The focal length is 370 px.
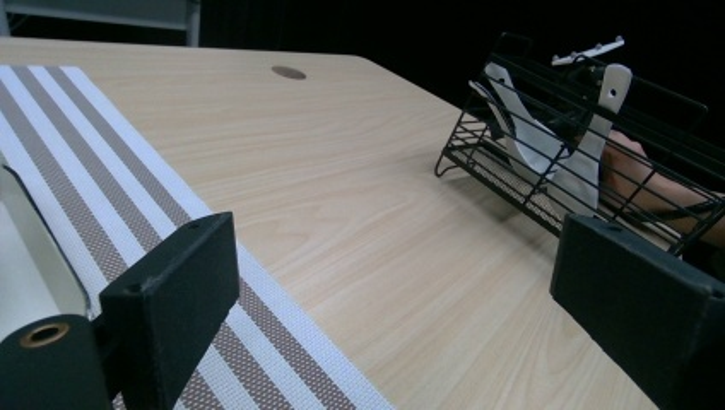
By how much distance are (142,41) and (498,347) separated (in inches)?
95.88

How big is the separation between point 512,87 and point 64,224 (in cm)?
32.9

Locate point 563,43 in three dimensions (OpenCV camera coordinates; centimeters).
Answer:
(65.8, -52.3, 119.1)

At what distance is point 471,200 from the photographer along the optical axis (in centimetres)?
36.9

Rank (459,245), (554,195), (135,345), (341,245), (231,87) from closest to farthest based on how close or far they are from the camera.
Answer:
(135,345)
(341,245)
(459,245)
(554,195)
(231,87)

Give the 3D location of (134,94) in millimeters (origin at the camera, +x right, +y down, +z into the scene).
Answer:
(-210, -102, 340)

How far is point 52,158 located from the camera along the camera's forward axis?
0.240 metres

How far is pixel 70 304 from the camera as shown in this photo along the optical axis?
6.20 inches

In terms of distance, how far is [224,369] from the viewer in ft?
0.539

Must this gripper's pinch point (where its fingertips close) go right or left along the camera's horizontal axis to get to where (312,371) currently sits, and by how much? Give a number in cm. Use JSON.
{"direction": "left", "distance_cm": 3.4}

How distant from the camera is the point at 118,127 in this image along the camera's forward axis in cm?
29.1

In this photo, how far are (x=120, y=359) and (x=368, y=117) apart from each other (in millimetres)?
434

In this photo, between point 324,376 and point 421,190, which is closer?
point 324,376

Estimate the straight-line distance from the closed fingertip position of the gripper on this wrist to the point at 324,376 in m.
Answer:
0.102

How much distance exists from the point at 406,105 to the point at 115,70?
0.370 metres

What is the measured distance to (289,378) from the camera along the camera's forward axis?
17.0cm

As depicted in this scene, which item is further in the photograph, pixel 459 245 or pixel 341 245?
pixel 459 245

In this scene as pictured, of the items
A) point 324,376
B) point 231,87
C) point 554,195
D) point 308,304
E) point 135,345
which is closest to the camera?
point 135,345

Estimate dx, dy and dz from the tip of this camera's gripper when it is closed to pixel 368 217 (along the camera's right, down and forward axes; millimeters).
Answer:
(-5, 4, 179)

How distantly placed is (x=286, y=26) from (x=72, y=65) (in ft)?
4.147

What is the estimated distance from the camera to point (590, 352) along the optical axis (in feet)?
0.798

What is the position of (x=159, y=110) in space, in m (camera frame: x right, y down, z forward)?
(-0.181, -0.085, 0.331)

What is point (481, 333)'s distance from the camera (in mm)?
228

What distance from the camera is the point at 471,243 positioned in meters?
0.307

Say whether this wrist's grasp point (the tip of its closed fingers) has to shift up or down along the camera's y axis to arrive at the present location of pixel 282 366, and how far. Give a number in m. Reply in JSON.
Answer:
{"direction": "down", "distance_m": 0.070}

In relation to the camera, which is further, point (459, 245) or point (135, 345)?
point (459, 245)

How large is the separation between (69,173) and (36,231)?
0.065m
